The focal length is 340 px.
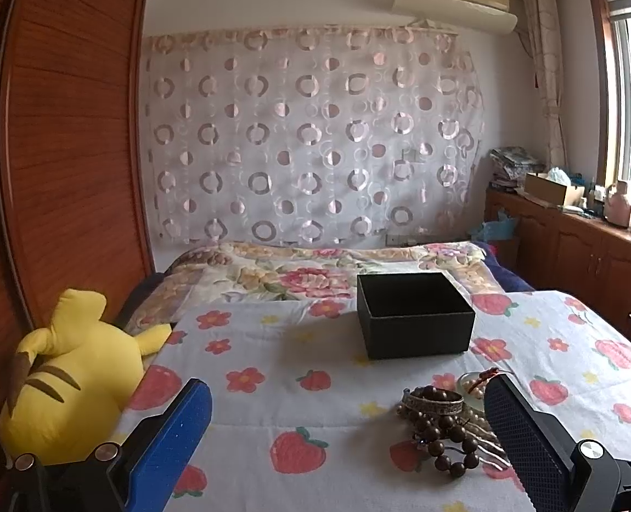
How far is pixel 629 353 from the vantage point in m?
0.314

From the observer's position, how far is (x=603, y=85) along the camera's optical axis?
1288 millimetres

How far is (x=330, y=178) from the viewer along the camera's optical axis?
2.170 m

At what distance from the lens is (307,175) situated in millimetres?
2157

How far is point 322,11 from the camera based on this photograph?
5.932 feet

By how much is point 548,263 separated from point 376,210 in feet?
3.846

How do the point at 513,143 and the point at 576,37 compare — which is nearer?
the point at 576,37

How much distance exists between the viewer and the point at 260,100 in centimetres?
198.0

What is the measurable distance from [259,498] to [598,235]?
1.716m

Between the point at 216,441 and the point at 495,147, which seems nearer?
the point at 216,441

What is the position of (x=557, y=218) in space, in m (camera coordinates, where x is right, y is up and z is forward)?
(1.307, 0.236, 1.493)

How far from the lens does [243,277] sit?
1.262 m

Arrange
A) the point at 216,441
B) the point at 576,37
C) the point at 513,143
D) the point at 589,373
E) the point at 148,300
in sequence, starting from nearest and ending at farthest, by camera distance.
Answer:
the point at 216,441 → the point at 589,373 → the point at 148,300 → the point at 576,37 → the point at 513,143

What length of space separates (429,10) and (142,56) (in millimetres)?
1930

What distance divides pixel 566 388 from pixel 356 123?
2040 millimetres

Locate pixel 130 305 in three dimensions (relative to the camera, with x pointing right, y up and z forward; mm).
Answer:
(-643, -157, 1038)

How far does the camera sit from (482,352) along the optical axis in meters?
0.373

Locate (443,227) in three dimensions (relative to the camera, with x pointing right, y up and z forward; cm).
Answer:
(90.2, 21.2, 228.4)

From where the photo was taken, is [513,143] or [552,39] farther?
[513,143]

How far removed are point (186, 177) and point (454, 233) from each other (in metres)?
1.915

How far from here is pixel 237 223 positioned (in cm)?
223.1

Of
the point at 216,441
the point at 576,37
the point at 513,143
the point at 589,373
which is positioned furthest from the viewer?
the point at 513,143

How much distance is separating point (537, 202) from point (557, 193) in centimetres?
15.6
